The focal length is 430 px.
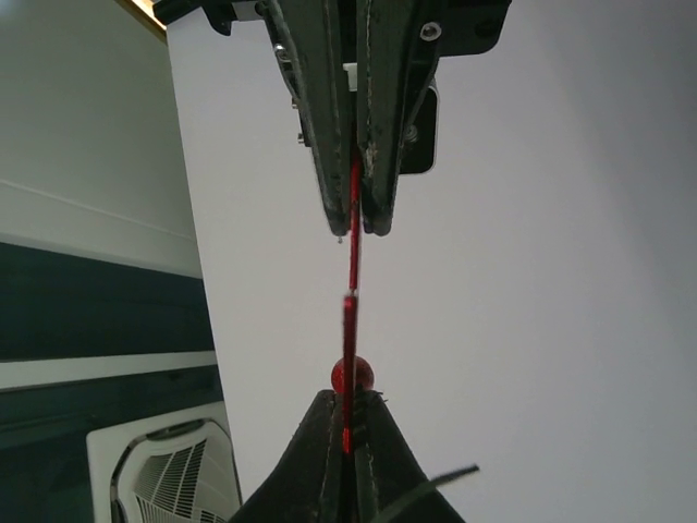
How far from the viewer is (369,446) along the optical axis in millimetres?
67

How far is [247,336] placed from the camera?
1.968 feet

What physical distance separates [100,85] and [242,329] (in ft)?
3.820

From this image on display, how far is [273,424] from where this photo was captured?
56.5 centimetres

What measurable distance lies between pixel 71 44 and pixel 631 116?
1509 millimetres

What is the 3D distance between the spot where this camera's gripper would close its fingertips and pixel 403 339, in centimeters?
43.6

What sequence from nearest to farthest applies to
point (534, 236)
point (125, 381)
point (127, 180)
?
point (534, 236) < point (125, 381) < point (127, 180)

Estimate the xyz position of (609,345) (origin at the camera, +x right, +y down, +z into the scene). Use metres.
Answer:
(0.269, 0.084, 0.440)

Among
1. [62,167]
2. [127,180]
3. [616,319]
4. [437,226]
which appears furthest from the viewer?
[127,180]

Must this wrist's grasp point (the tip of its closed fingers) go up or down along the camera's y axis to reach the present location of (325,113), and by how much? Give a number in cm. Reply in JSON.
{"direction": "up", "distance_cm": 6.5}

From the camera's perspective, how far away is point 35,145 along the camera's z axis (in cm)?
111.3

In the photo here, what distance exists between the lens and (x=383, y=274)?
54.3 centimetres

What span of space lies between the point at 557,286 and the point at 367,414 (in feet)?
1.477

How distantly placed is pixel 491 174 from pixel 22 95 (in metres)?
1.245

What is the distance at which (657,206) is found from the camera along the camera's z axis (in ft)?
1.448

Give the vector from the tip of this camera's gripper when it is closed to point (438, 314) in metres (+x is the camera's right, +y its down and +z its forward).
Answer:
(0.105, 0.026, 0.416)

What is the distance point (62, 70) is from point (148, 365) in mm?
901

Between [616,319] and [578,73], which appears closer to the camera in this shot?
[616,319]

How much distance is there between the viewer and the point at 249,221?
62.6 centimetres

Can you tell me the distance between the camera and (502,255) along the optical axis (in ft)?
1.621

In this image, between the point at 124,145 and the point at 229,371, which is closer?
the point at 229,371

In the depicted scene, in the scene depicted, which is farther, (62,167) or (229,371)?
(62,167)

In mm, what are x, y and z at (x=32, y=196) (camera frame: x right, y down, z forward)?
(-801, -172, 1069)

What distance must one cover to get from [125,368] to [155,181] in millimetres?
633

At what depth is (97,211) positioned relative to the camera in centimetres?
120.7

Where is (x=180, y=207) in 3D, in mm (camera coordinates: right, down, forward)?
(-576, -195, 1452)

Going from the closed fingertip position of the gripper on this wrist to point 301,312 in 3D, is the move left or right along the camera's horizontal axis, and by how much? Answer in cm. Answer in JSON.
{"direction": "left", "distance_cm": 6.6}
